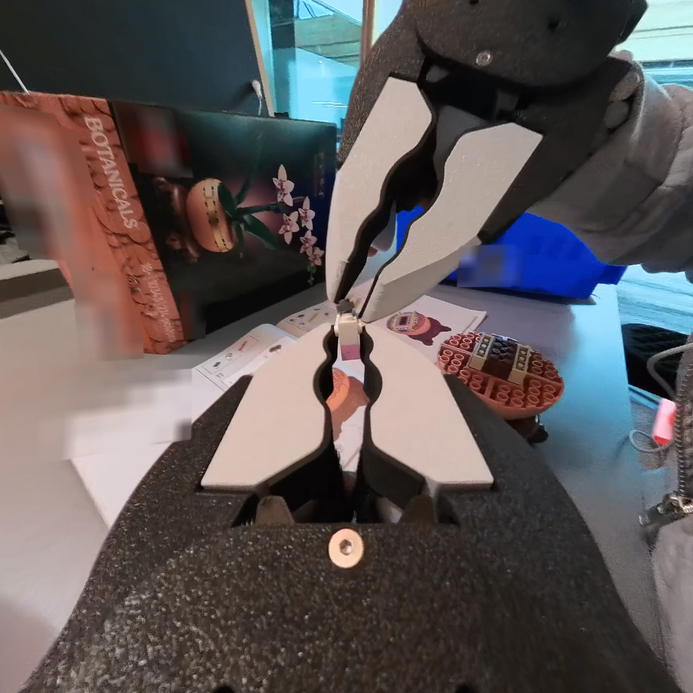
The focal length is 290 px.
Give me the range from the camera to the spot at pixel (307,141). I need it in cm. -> 31.6
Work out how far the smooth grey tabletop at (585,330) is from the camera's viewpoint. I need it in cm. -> 35.4
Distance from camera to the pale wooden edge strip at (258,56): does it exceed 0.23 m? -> yes
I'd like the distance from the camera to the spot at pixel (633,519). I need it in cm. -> 17.2
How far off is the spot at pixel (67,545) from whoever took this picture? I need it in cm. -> 14.9
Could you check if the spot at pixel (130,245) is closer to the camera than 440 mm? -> yes
